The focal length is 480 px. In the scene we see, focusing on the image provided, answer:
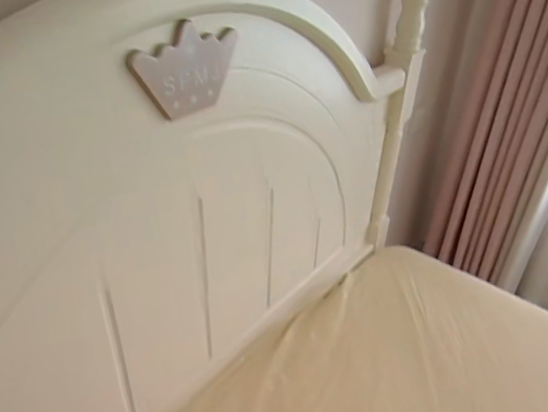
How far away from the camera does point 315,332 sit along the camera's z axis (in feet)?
4.03

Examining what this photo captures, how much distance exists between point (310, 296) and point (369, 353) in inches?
8.84

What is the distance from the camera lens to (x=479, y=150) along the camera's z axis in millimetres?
1793

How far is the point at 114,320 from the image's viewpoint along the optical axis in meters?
0.75

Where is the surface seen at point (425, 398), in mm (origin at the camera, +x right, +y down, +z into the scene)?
(350, 442, 1096)

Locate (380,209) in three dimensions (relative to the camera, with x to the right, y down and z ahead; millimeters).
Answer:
(346, 13, 1540)

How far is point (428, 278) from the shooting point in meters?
1.44

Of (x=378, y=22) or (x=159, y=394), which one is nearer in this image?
(x=159, y=394)

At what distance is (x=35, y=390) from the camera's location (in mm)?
726

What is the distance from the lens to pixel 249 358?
113.9cm

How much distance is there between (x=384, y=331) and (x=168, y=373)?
1.955 feet

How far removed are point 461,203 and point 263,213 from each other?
1.25 meters

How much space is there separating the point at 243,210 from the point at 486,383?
0.72 meters

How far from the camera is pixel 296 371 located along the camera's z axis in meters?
1.12

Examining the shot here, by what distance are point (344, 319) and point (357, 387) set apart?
208 millimetres

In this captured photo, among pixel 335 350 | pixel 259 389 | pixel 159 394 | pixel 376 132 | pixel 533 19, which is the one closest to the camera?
pixel 159 394

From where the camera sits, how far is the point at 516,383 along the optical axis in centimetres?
111.4

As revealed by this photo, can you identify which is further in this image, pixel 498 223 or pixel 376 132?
pixel 498 223

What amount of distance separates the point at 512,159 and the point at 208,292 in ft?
4.42

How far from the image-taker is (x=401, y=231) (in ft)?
7.29

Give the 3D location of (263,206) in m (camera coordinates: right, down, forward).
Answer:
(-0.022, 0.001, 0.978)

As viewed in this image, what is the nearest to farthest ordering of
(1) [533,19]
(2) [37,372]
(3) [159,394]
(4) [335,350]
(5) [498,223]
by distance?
(2) [37,372]
(3) [159,394]
(4) [335,350]
(1) [533,19]
(5) [498,223]

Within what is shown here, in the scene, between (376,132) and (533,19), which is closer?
(376,132)
